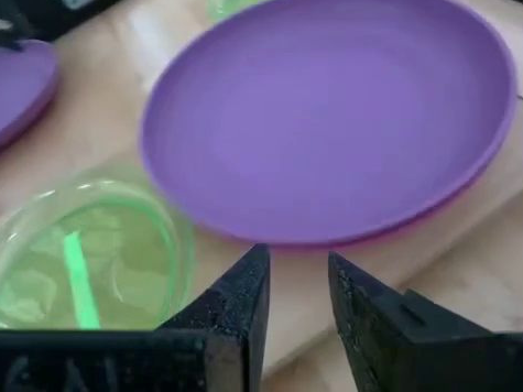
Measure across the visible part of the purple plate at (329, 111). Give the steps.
Real size ≈ 18.3 cm
Edge pixels: (144, 120), (511, 120)
Size in the image = 511 - 144 = 367 px
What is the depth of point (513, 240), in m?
0.196
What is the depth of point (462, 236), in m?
0.165
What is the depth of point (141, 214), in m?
0.223
